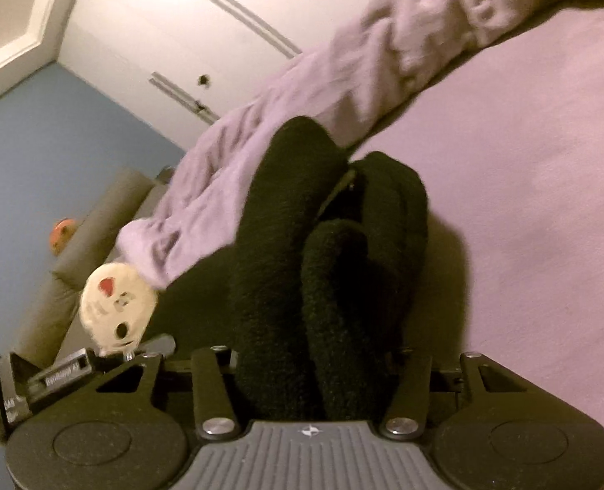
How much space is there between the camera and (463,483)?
3.5 cm

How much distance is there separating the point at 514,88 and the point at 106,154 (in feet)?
8.079

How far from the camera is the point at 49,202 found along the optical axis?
1.543 m

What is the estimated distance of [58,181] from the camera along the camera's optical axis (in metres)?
1.625

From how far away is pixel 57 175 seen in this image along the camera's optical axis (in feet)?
5.345

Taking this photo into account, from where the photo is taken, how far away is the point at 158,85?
1985 mm

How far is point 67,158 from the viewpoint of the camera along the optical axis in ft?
5.633

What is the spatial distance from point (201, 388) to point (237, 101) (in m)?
2.285

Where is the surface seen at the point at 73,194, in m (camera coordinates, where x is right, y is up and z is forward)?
(-1.549, 0.365, 1.678)

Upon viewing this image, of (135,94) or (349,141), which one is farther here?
(135,94)

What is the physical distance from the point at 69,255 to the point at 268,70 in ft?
5.372

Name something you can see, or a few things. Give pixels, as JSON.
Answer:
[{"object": "lilac sleeve", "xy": [261, 146]}]

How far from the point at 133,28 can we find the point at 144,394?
101.27 inches

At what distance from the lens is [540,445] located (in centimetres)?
3.8

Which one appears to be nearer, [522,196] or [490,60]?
[522,196]

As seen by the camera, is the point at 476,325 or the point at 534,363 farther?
the point at 476,325

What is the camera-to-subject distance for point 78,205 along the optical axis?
5.522 feet

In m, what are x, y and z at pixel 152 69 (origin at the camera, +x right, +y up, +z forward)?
(-1.135, 1.342, 1.890)
